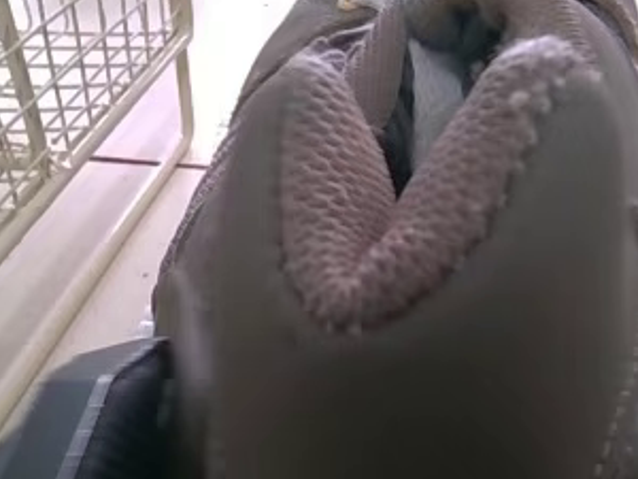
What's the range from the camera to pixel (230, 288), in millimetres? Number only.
72
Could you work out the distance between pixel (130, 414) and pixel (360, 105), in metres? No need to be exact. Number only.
0.04
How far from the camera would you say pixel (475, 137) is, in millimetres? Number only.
69
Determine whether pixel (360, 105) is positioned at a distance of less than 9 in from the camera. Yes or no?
yes
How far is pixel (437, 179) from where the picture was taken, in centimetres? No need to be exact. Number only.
7
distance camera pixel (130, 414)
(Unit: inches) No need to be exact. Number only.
3
